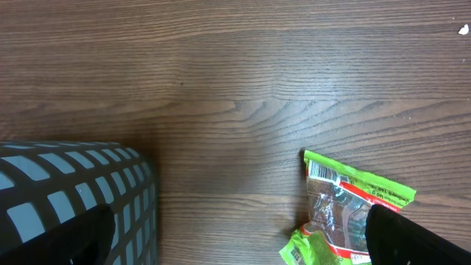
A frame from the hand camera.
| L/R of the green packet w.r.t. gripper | right |
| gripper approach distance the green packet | 147 mm |
